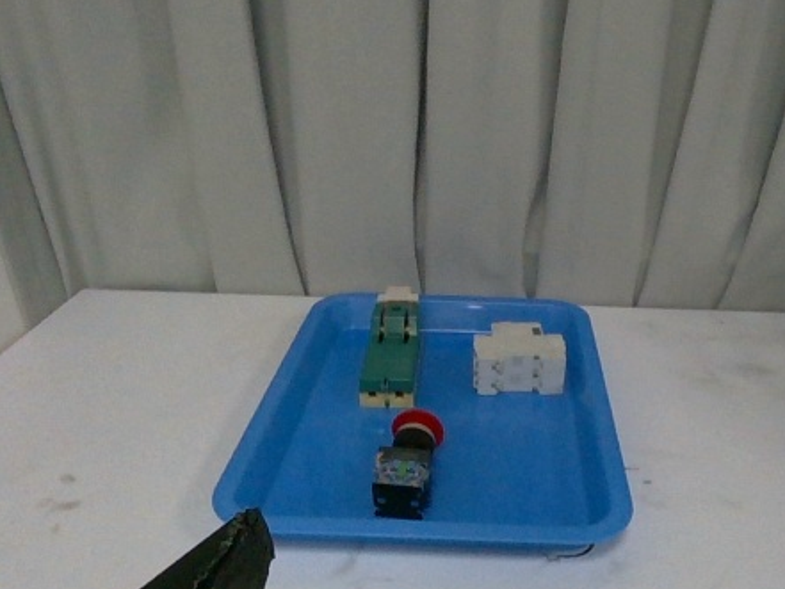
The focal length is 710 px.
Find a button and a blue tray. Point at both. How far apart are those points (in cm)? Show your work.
Button: pixel (404, 465), depth ≈ 46.9 cm
Blue tray: pixel (501, 483), depth ≈ 50.4 cm
Difference in the image plane ≈ 6.7 cm
Depth difference = 50.4 − 46.9 = 3.5 cm
Straight-line distance = √(difference in the image plane² + depth difference²) = √(6.7² + 3.5²) = 7.6 cm
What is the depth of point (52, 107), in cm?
61.9
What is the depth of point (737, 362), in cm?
66.0
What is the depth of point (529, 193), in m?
0.660
